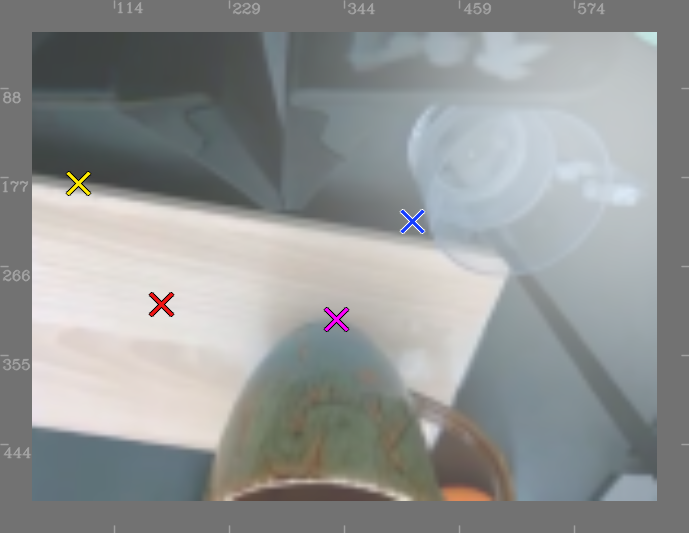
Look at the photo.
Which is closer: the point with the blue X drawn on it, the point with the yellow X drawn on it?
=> The point with the yellow X drawn on it.
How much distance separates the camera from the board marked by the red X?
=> 0.251 metres.
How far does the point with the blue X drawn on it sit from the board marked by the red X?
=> 0.163 metres.
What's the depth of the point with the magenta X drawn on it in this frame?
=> 0.255 metres.
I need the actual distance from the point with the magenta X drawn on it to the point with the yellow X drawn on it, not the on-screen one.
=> 0.162 metres.
